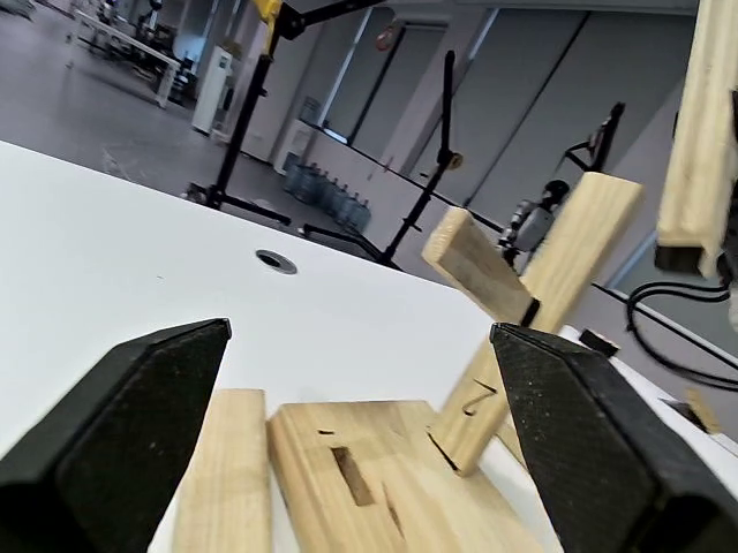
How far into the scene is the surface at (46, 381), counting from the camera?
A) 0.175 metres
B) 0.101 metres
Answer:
A)
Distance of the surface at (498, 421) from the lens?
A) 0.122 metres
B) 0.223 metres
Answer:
B)
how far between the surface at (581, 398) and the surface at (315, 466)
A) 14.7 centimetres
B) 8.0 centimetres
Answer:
A)
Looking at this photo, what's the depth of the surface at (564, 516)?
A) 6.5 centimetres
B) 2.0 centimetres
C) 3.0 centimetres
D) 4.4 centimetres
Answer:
A)
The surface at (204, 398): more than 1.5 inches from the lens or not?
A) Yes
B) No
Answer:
A)
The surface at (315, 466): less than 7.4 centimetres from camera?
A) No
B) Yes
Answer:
A)
